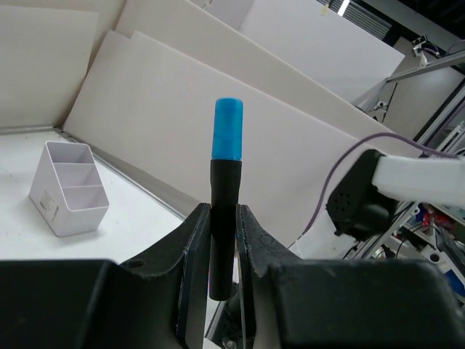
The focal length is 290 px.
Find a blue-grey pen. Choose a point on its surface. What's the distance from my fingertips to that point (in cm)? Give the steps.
Where the fingertips would meet: at (223, 209), depth ~ 14.9 cm
Blue-grey pen: at (227, 152), depth ~ 14.5 cm
Ahead = object depth - fingertip depth = 14.5 - 14.9 = -0.4 cm
Right of the fingertips ~ 0.2 cm
Down from the fingertips ~ -3.0 cm
Total distance = sqrt(ahead**2 + right**2 + down**2) = sqrt((-0.4)**2 + 0.2**2 + (-3.0)**2) = 3.0 cm
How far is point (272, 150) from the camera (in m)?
0.90
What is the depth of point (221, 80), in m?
0.90
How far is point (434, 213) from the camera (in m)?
3.27
